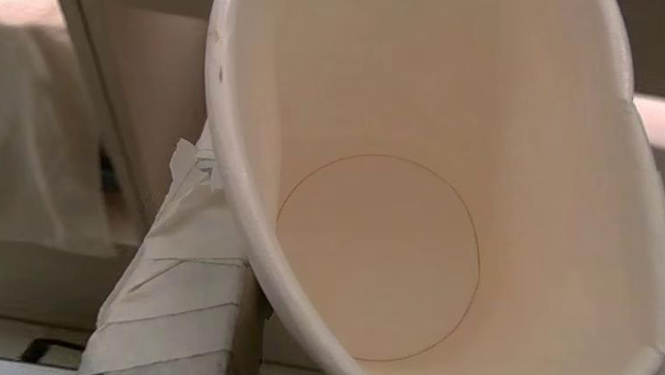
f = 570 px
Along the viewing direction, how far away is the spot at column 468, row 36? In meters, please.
~0.120 meters.

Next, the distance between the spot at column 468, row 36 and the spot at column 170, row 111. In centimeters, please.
~52.8 centimeters.

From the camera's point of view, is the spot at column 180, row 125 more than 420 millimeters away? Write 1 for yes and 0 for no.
1

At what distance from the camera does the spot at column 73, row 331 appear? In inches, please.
~41.0 inches.

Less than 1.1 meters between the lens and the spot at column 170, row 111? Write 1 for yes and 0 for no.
1

